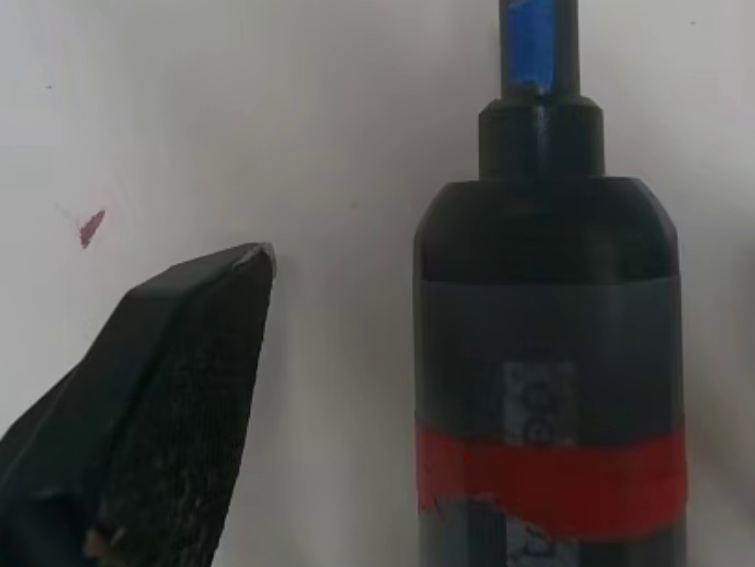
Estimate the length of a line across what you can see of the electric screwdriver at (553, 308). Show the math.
True span ≈ 3.2 cm
Edge pixels: (413, 311), (680, 307)
Apparent span = √((680 - 413)² + (311 - 307)²) = 267 px
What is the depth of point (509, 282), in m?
0.080
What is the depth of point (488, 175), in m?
0.088
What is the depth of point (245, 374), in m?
0.091
